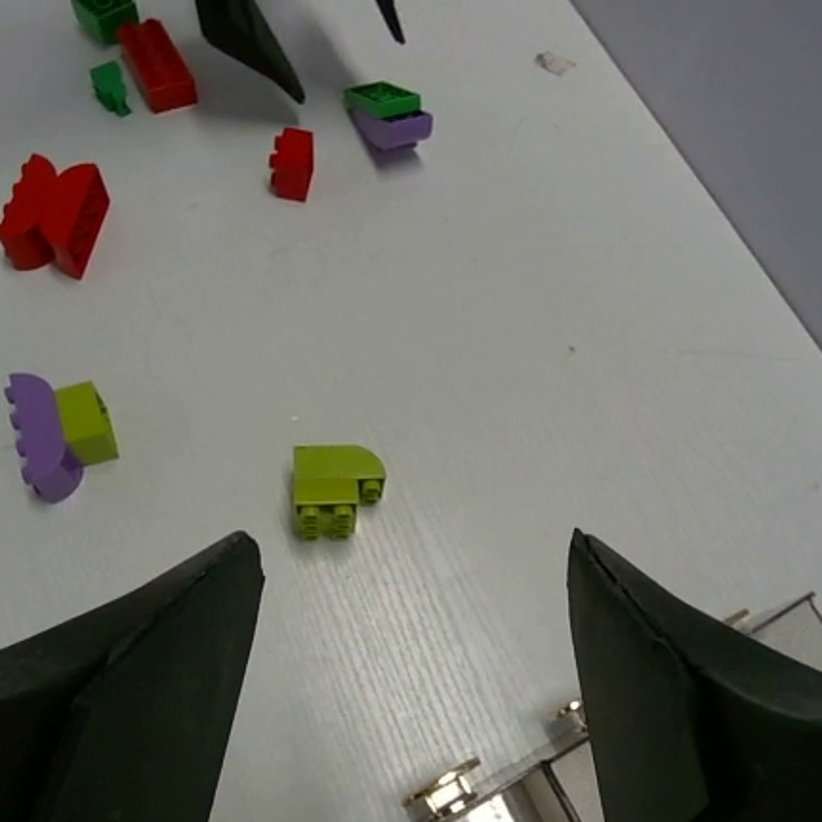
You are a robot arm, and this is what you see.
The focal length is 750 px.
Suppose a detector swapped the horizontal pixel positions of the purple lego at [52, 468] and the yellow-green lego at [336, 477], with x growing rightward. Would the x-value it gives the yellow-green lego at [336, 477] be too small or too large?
Too small
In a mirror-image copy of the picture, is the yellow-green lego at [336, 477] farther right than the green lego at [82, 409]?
No
